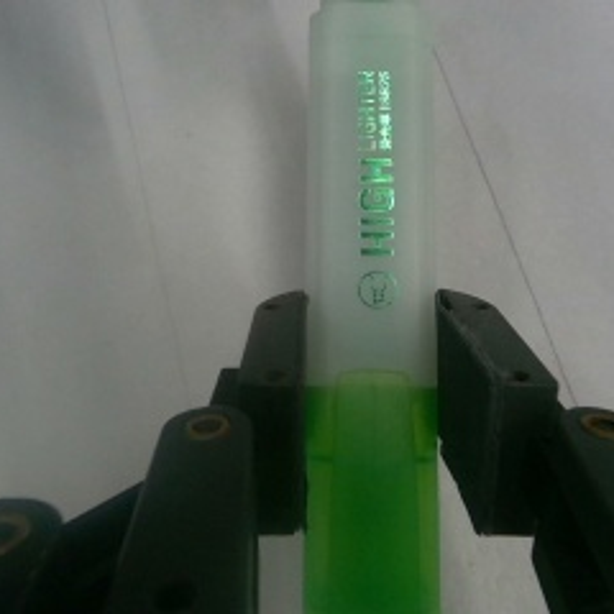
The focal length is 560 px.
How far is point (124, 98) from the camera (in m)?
0.162
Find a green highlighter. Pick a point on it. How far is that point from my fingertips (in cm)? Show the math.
Where the fingertips would meet: at (365, 338), depth ≈ 11.2 cm
Green highlighter: at (372, 487), depth ≈ 7.6 cm
Forward = object depth − fingertip depth = 7.6 − 11.2 = -3.6 cm
Right of the fingertips ≈ -0.2 cm
Down from the fingertips ≈ 1.8 cm
Total distance = √(forward² + right² + down²) = √((-3.6)² + (-0.2)² + 1.8²) = 4.0 cm
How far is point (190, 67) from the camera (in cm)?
16.3
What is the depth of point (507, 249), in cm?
14.6
